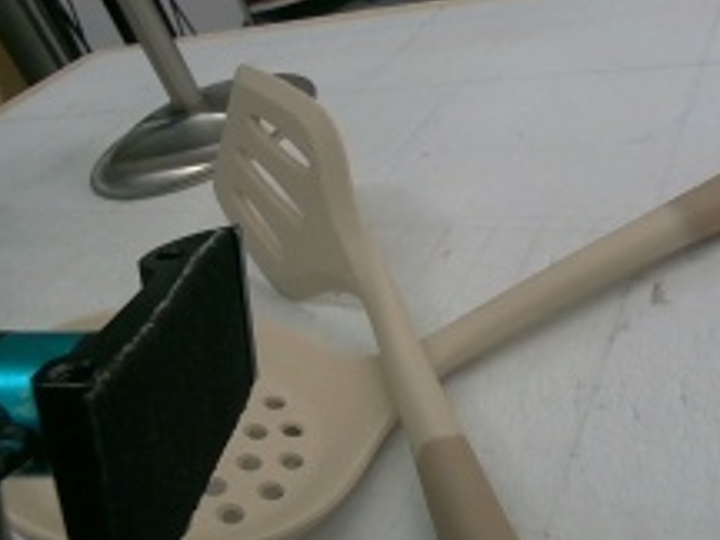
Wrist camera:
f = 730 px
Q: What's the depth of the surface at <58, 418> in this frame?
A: The surface at <58, 418> sits about 6.7 cm away.
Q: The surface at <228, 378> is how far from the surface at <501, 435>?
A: Looks like 12.8 cm.
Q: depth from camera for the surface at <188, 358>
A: I'd say 8.3 cm.
